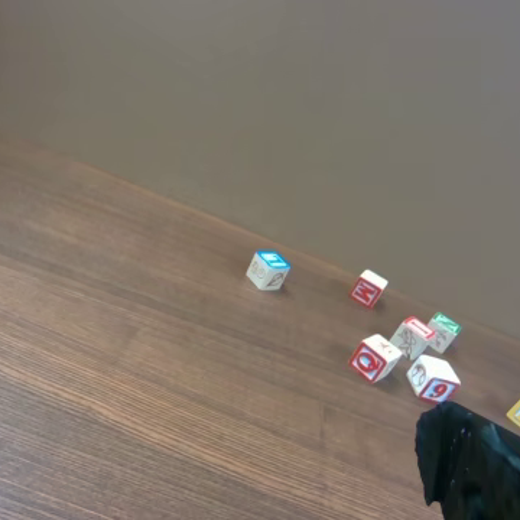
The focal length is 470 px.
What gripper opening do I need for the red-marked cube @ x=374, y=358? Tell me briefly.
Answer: Edge to edge, the red-marked cube @ x=374, y=358 spans 33 millimeters.
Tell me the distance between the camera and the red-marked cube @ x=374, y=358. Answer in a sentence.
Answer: Along the camera's viewing axis, the red-marked cube @ x=374, y=358 is 425 millimeters out.
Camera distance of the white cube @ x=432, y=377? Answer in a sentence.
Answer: Along the camera's viewing axis, the white cube @ x=432, y=377 is 423 millimeters out.
